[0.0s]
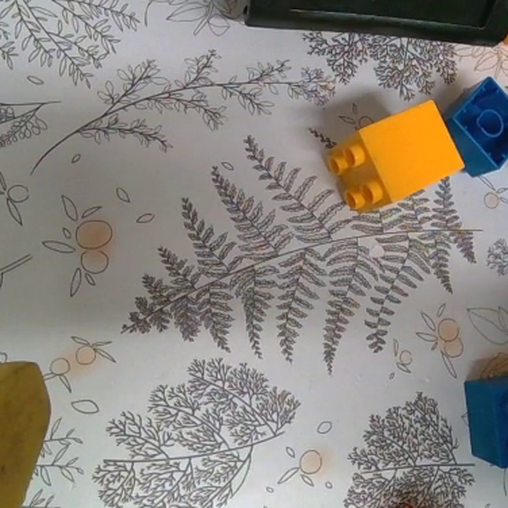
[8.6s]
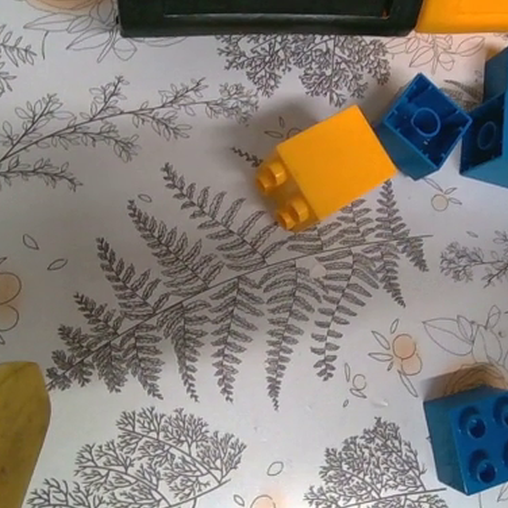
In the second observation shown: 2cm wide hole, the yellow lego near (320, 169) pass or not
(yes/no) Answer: no
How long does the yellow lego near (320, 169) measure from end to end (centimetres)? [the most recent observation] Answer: It's 5.1cm long.
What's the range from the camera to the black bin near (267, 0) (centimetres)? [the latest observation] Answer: Somewhere near 19.4cm.
